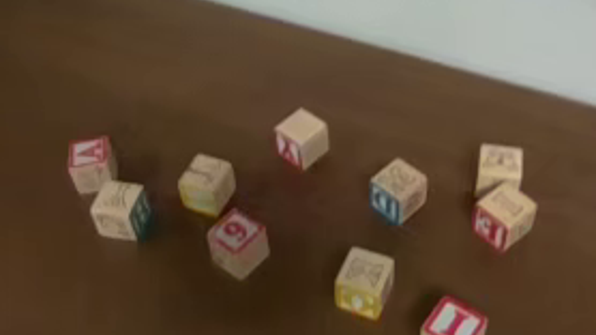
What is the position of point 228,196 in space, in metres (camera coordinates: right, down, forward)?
(-0.053, 0.022, 0.538)

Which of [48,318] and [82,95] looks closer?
[48,318]

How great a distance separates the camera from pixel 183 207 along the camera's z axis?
542 millimetres

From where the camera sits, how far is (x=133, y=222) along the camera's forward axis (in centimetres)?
51.1

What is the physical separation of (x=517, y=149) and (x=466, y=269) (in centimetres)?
10.1

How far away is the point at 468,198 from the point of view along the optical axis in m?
0.527

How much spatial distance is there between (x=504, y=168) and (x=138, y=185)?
0.931ft

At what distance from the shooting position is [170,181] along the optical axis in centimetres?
56.0

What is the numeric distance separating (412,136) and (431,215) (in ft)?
0.273

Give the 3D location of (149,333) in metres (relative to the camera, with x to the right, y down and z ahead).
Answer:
(-0.098, 0.110, 0.469)

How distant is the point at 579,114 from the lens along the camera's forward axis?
58.0 centimetres

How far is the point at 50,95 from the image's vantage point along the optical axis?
64.4 cm

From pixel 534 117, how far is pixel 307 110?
19.3 centimetres

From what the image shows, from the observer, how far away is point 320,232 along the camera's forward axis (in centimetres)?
51.6

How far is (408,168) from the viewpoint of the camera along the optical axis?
20.10 inches

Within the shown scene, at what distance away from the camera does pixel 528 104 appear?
0.593 metres

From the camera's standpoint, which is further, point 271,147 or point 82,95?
point 82,95

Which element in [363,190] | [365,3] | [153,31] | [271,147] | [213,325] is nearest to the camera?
[213,325]

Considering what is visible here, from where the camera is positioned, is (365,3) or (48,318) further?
(365,3)

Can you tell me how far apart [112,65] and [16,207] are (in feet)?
0.586

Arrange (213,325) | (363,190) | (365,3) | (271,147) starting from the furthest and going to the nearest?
(365,3) > (271,147) > (363,190) > (213,325)

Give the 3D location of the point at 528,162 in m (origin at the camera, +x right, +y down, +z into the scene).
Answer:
(0.183, -0.005, 0.549)

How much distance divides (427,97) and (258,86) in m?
0.152
